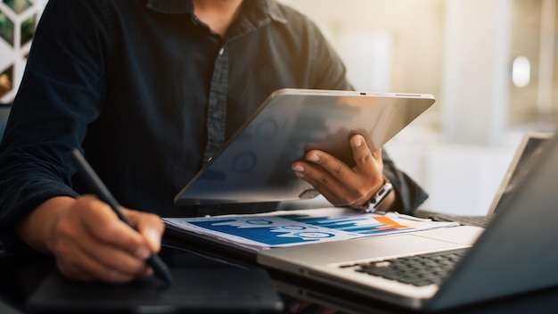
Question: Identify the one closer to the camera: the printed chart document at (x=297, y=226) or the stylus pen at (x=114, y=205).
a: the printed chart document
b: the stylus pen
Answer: b

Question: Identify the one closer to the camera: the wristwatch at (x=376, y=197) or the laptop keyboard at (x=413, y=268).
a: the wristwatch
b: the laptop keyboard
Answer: b

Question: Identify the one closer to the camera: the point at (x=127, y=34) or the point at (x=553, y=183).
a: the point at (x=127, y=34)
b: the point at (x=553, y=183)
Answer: b

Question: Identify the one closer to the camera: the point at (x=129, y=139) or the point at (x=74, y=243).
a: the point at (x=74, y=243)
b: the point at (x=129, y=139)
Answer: a

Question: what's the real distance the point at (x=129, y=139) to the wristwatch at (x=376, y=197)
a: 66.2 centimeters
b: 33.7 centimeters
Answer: b

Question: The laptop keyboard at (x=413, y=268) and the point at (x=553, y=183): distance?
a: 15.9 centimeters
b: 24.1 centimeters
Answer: a

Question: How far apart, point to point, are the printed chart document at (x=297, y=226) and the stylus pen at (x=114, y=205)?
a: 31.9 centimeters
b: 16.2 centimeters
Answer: a

